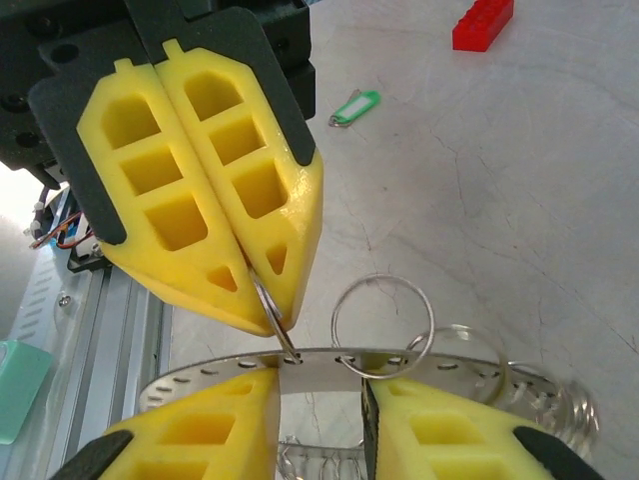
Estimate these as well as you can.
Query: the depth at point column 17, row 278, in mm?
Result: 362 millimeters
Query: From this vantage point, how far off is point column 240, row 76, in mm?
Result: 88 millimeters
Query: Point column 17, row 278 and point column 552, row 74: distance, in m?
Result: 0.501 meters
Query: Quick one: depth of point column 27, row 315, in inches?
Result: 12.9 inches
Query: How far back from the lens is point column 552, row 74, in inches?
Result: 12.4 inches
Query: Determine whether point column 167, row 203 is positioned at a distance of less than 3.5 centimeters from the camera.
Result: nope
